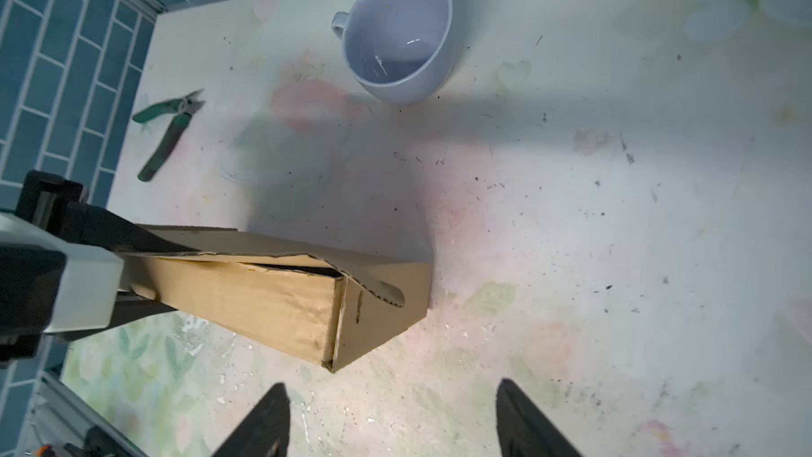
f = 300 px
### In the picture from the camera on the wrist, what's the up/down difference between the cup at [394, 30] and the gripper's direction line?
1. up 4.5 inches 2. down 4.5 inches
1. up 4.5 inches

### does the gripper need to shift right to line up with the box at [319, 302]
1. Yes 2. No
2. No

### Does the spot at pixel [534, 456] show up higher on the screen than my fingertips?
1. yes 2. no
2. no

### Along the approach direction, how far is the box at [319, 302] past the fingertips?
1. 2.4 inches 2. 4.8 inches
1. 2.4 inches

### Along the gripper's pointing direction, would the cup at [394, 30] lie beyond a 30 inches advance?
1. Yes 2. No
2. No

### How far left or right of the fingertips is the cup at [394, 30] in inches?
right 0.3 inches

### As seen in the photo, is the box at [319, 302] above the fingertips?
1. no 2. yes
2. yes

